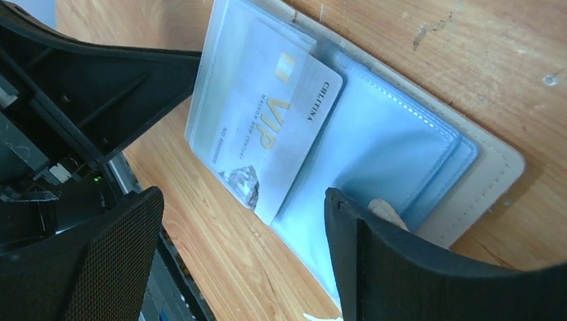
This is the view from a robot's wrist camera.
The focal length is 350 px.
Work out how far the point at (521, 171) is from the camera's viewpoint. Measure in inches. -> about 4.2 in
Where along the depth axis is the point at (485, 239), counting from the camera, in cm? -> about 11.8 cm
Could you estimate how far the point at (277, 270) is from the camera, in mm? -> about 202 mm
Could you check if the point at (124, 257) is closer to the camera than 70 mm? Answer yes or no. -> no
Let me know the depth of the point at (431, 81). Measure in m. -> about 0.120 m
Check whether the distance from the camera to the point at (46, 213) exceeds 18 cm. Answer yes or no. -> yes
